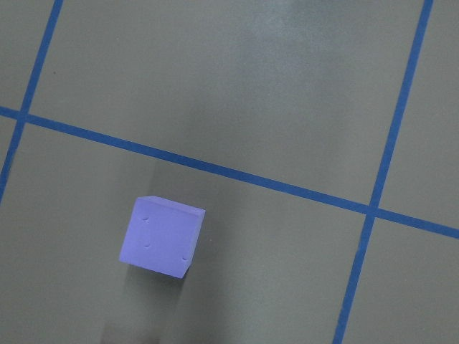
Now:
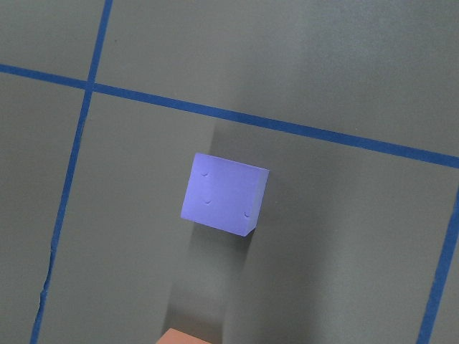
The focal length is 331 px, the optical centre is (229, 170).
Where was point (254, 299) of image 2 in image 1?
[188, 332]
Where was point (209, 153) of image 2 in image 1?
[148, 192]
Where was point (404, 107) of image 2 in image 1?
[322, 159]
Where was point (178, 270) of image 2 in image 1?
[112, 307]
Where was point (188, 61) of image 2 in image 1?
[130, 101]
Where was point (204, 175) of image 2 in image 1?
[144, 219]
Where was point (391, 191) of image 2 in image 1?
[310, 231]
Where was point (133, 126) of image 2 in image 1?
[69, 161]
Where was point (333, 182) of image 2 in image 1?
[261, 222]
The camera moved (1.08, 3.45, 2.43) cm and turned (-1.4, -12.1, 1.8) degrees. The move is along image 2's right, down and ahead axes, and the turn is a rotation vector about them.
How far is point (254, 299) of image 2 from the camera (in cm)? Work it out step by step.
Match in image 1: (188, 332)
Lens distortion: small
Corrected for the turn = (188, 332) rotated by (1.4, 12.1, -1.8) degrees = (263, 322)
Disparity in y = 322 - 299 = 23 px
Pixels from centre = 322 - 170 = 152 px
Depth = (focal length · move down - pixels from centre · move ahead) / disparity = (331 · 3.45 - 152 · 2.43) / 23 = (1141.95 - 369.36) / 23 = 772.59 / 23 = 33.6 cm
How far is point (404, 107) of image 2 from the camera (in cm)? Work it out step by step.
Match in image 1: (322, 159)
Lens distortion: small
Corrected for the turn = (322, 159) rotated by (1.4, 12.1, -1.8) degrees = (403, 145)
Disparity in y = 145 - 107 = 38 px
Pixels from centre = 145 - 170 = -25 px
Depth = (focal length · move down - pixels from centre · move ahead) / disparity = (331 · 3.45 - (-25) · 2.43) / 38 = (1141.95 - (-60.75)) / 38 = 1202.7 / 38 = 31.7 cm
